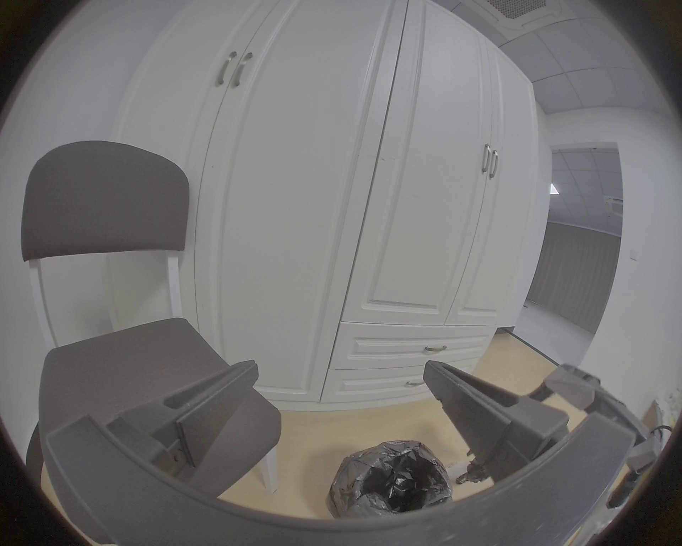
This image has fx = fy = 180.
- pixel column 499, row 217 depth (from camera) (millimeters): 532
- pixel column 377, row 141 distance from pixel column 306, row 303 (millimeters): 448
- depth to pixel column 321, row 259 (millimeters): 448
